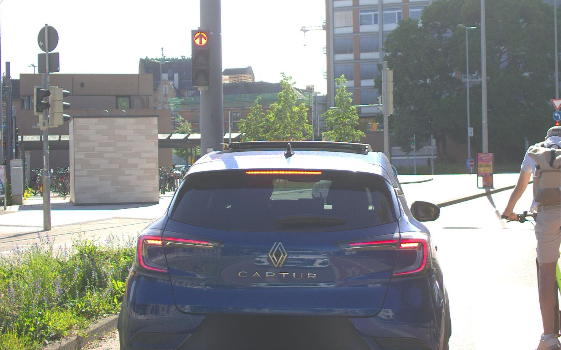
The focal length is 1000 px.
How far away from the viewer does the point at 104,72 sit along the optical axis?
69.8 metres

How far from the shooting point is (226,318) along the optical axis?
4931mm

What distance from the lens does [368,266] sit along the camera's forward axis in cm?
496

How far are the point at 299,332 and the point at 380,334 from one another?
0.42 meters

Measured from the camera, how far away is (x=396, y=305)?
4943 mm

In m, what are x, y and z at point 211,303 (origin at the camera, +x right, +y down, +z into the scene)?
(-0.34, 0.66, 4.99)

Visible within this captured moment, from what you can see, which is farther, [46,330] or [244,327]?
[46,330]

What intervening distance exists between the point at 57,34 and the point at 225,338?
1872 cm

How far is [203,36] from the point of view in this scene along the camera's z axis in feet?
46.1

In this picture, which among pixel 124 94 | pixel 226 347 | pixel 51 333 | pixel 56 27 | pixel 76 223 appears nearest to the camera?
pixel 226 347

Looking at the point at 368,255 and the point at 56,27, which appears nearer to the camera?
the point at 368,255

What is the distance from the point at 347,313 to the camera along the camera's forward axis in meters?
4.89

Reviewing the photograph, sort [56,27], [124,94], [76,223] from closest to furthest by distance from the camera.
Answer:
[56,27], [76,223], [124,94]

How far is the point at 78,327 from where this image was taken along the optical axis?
792 cm

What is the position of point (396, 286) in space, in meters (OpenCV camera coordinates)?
(0.59, 0.57, 4.99)

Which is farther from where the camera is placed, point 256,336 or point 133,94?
point 133,94

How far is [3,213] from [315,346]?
22.9 metres

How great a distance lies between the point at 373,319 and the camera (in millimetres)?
4922

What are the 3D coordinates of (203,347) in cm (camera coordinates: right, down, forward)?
(-37, 88, 500)

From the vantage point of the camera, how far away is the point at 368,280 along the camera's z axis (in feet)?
16.2

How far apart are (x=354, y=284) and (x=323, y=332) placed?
283mm

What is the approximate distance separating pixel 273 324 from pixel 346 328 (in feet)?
1.19

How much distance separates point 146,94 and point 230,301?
66.2 m
